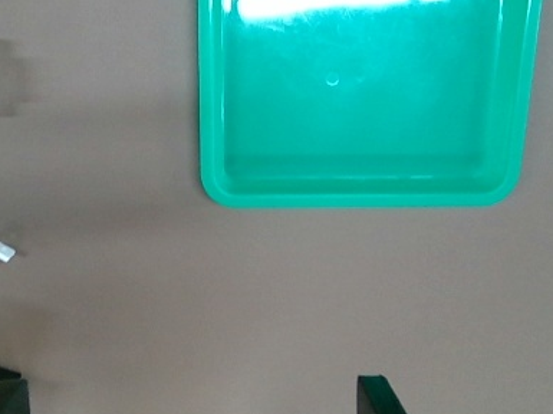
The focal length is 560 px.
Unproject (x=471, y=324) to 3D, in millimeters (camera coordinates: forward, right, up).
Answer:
(677, 228, -137)

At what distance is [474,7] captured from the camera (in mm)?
569

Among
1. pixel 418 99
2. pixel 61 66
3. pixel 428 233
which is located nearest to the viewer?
pixel 61 66

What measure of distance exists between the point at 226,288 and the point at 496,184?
0.312 metres

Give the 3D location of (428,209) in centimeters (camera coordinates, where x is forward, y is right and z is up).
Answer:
(62.9, 16.7, -0.2)

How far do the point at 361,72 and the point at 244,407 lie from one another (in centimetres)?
41.6

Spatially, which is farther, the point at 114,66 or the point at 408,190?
the point at 408,190

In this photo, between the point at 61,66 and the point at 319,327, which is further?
the point at 319,327

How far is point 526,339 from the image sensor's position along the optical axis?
0.690 metres

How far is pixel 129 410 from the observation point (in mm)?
671

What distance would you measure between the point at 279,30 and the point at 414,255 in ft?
0.952

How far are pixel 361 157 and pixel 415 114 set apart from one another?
0.237 feet

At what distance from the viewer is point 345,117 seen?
59.0 centimetres

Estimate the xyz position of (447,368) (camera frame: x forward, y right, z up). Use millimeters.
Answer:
(692, 204, -193)

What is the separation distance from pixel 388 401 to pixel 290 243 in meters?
0.490

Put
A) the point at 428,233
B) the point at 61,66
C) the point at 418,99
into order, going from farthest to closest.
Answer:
the point at 428,233 > the point at 418,99 > the point at 61,66

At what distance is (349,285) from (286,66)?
257mm

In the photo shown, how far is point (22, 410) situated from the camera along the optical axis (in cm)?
14.3

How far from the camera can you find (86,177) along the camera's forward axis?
1.911 feet

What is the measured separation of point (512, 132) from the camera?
0.588 m

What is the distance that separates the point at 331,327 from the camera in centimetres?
66.2

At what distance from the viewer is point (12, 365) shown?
640 millimetres
